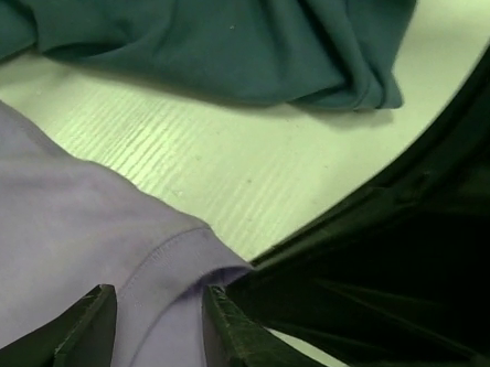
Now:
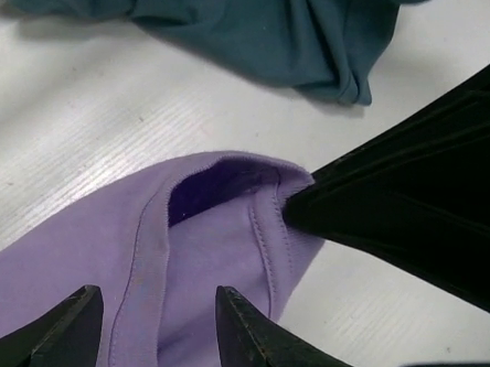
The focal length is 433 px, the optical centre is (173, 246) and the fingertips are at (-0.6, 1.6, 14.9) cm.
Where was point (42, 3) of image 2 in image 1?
out of view
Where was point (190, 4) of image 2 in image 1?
[119, 16]
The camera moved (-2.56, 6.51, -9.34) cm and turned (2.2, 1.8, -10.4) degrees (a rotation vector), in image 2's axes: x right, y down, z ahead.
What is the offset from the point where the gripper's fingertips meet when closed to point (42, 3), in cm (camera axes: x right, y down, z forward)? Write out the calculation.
Same point in image 1: out of view, so can't triangulate
Depth ≈ 28.4 cm
Right of the camera ≈ -8.7 cm
Down from the camera ≈ -16.1 cm
From the fingertips = (right, down, depth) - fingertips = (-8.7, -16.1, 28.4) - (-0.6, 1.6, 14.9) = (-8.1, -17.7, 13.5) cm
If I closed now, would that point be between the fingertips? no
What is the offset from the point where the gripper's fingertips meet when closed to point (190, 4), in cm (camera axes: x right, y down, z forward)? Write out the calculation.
Same point in image 1: (119, 16)
Lens distortion: small
With the camera's turn undone = (119, 16) rotated by (-2.2, -1.8, 10.4) degrees = (147, 29)
Shift in x = 147 - 190 = -43 px
Pixels from centre = 147 - 173 = -26 px
Depth = (focal length · move right - pixels from centre · move ahead) / shift = (433 · (-2.56) - (-26) · (-9.34)) / (-43) = (-1108.48 - 242.84) / (-43) = -1351.32 / (-43) = 31.4 cm
Right of the camera ≈ 1.3 cm
Down from the camera ≈ -17.7 cm
From the fingertips = (right, down, depth) - fingertips = (1.3, -17.7, 31.4) - (-0.6, 1.6, 14.9) = (1.9, -19.3, 16.5) cm
If I closed now, would that point be between the fingertips? no
